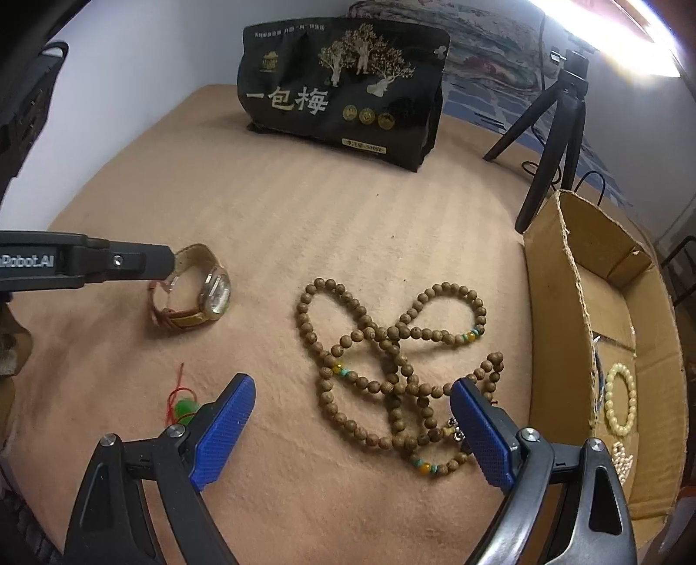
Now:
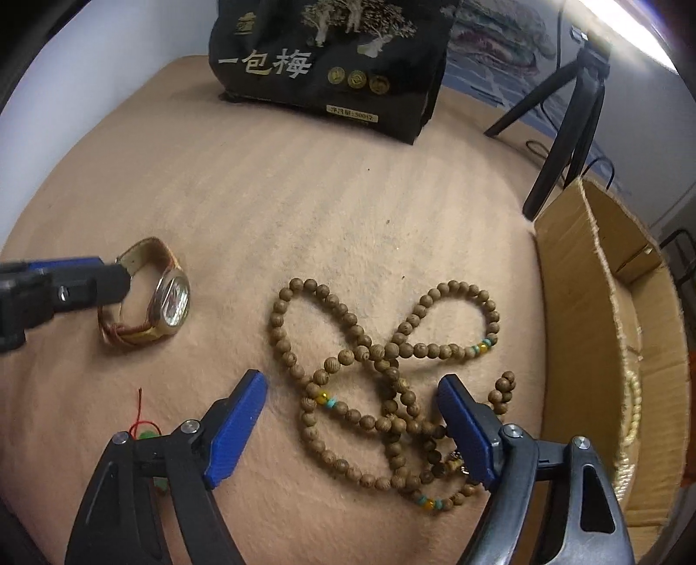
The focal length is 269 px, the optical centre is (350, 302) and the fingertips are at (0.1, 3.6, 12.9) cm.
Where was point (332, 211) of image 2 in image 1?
[347, 228]
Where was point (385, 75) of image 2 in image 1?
[390, 113]
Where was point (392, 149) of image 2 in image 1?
[398, 176]
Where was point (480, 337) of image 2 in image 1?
[469, 328]
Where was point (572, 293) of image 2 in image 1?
[550, 288]
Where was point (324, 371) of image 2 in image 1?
[340, 345]
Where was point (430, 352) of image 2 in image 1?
[424, 335]
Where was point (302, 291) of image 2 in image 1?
[324, 288]
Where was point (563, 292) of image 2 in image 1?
[544, 289]
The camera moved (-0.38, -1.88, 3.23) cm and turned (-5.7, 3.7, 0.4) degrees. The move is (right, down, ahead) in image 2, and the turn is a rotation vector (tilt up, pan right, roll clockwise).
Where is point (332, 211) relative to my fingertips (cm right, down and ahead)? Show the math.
Match in image 1: (347, 228)
Lens distortion: too large to triangulate
Depth by eye ~ 15.2 cm
Right of the camera ~ -1.1 cm
Down from the camera ~ -5.4 cm
Offset = (right, down, depth) - fingertips = (-1.1, -5.4, 15.2) - (0.1, 3.6, 12.9) = (-1.2, -9.0, 2.3) cm
Between the fingers? no
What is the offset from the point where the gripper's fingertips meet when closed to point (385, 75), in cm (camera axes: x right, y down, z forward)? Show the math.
Match in image 1: (390, 113)
Lens distortion: large, but it has little effect on this depth
Corrected for the turn = (390, 113) rotated by (5.7, -3.7, -0.4) degrees = (373, 71)
Disparity in x = 373 - 385 = -12 px
Pixels from centre = 373 - 350 = 23 px
Depth = (focal length * move right - pixels from centre * move ahead) / disparity = (269 * (-0.38) - 23 * 3.23) / (-12) = (-102.22 - 74.29) / (-12) = -176.51 / (-12) = 14.7 cm
Right of the camera ~ 2.6 cm
Down from the camera ~ -17.1 cm
Offset = (right, down, depth) - fingertips = (2.6, -17.1, 14.7) - (0.1, 3.6, 12.9) = (2.5, -20.7, 1.8) cm
Between the fingers? no
